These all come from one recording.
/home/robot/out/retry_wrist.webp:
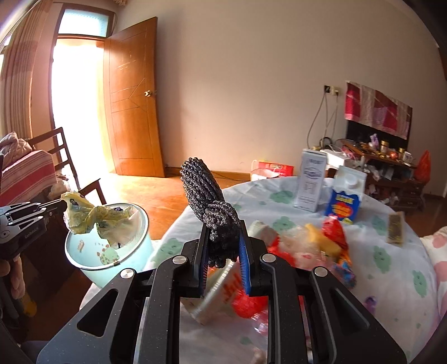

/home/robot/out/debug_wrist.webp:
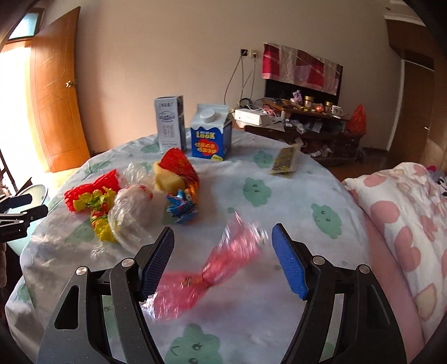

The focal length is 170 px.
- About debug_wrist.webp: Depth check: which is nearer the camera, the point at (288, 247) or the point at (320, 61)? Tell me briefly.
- The point at (288, 247) is closest.
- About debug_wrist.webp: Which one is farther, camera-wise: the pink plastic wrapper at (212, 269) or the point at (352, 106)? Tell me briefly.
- I think the point at (352, 106).
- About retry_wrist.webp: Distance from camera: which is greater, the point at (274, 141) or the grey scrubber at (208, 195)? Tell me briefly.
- It's the point at (274, 141).
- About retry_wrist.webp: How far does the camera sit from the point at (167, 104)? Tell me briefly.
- Approximately 1.66 m.
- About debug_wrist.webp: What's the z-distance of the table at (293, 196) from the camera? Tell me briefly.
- It's about 0.25 m away.
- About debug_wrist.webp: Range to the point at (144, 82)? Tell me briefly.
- I'd estimate 1.33 m.
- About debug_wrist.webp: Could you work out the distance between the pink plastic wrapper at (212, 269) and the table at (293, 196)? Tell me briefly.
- 0.18 m or so.
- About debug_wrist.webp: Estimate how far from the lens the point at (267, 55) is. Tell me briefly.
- 1.16 m or so.
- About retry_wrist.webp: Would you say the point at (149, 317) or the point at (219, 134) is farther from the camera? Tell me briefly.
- That's the point at (219, 134).
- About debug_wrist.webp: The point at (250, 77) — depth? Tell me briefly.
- Depth: 1.44 m.
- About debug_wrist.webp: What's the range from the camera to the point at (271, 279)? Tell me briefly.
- I'd say 0.15 m.
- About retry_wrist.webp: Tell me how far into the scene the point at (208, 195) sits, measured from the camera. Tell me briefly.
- About 0.15 m from the camera.
